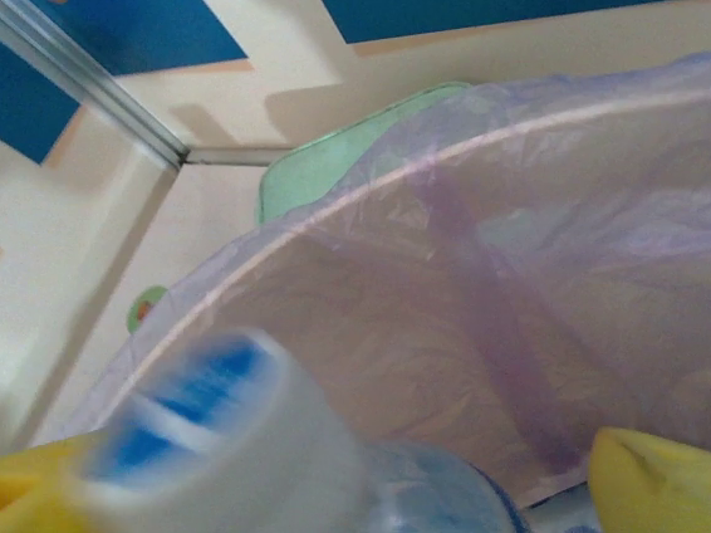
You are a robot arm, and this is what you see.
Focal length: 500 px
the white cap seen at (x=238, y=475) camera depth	6.9 centimetres
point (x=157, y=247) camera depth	65.7 centimetres
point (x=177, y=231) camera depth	65.2 centimetres
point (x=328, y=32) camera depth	43.9 centimetres
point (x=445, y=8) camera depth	37.1 centimetres
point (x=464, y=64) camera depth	41.3 centimetres
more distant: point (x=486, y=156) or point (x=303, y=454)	Point (x=486, y=156)
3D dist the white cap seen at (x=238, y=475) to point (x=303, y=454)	1.1 centimetres
